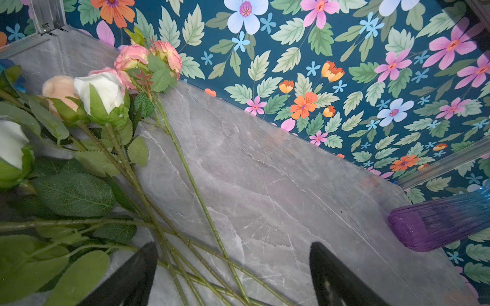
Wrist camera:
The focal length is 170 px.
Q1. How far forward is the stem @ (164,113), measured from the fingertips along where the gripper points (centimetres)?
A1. 25.5

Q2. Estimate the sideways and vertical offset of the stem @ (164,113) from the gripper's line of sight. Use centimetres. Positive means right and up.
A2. [-13.6, 0.8]

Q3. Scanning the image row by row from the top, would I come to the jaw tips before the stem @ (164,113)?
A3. no

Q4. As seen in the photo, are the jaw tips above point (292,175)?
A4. no

